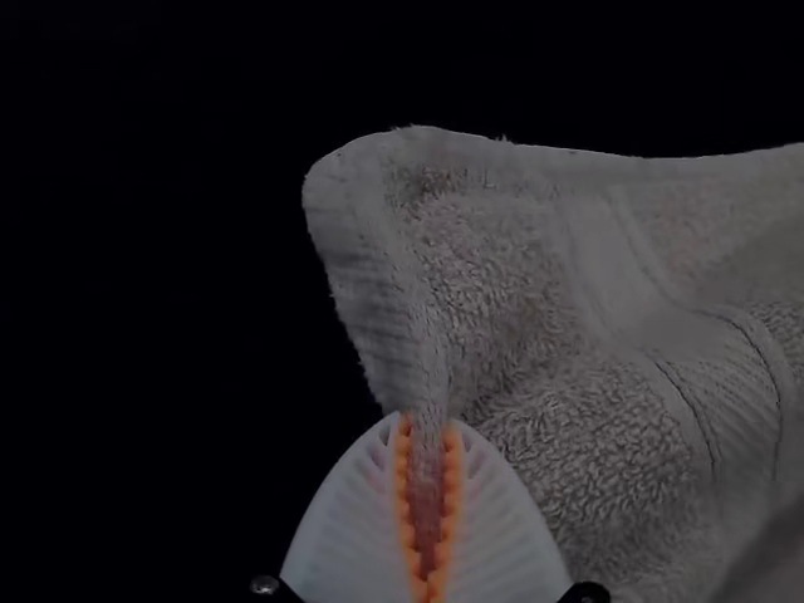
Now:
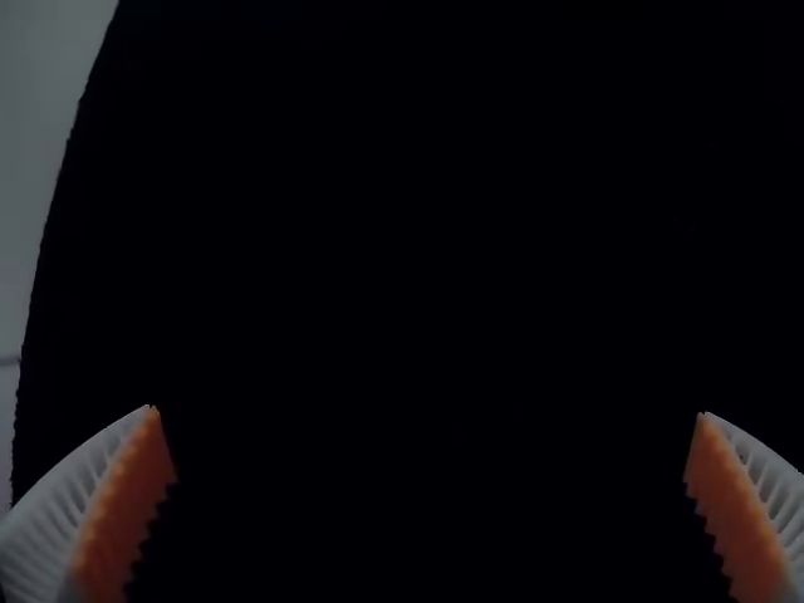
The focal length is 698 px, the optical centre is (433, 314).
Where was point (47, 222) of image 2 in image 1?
out of view
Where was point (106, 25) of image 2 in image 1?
out of view
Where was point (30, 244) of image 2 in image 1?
out of view
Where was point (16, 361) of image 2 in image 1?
out of view
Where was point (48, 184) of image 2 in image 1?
out of view
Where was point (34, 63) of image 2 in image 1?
out of view
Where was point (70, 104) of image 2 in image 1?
out of view
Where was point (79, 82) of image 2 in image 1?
out of view
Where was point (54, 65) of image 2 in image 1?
out of view
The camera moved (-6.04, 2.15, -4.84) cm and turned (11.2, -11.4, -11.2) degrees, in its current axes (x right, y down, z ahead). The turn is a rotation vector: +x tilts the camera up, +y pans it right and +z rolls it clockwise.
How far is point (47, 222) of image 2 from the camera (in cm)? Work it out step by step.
In image 1: out of view, so can't triangulate
Depth by eye ≈ 30.7 cm
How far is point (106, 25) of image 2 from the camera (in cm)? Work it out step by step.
In image 1: out of view, so can't triangulate
Depth by eye ≈ 41.4 cm
